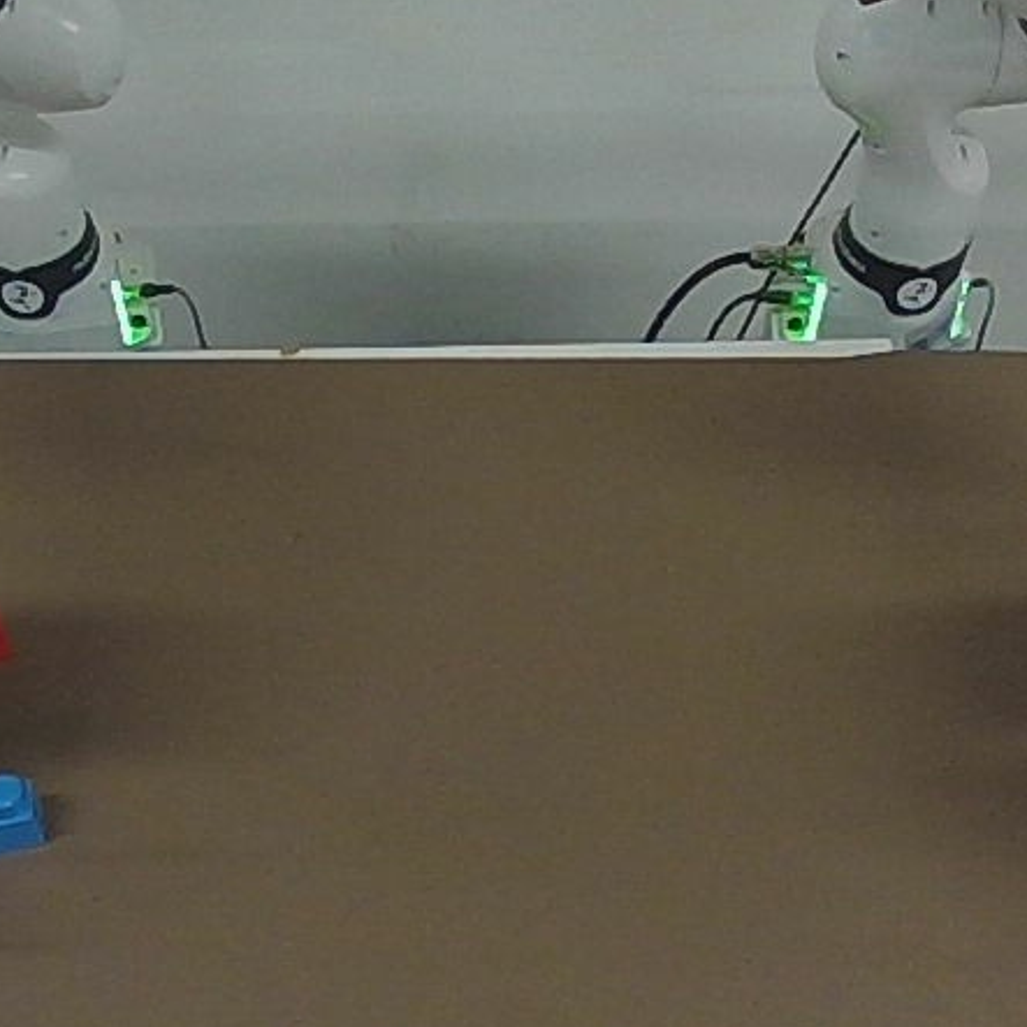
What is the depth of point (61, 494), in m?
1.148
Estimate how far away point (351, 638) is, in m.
1.072
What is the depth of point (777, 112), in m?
1.779
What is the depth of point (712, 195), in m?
1.892
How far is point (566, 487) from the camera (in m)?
1.165
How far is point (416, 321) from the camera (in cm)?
203.9
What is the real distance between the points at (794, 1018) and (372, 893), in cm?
28.5
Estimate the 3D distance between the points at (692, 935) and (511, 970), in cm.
12.3
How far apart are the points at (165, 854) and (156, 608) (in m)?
0.208
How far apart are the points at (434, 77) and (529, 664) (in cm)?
96.3
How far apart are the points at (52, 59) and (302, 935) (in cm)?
68.5
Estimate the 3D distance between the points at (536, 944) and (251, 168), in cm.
123.4
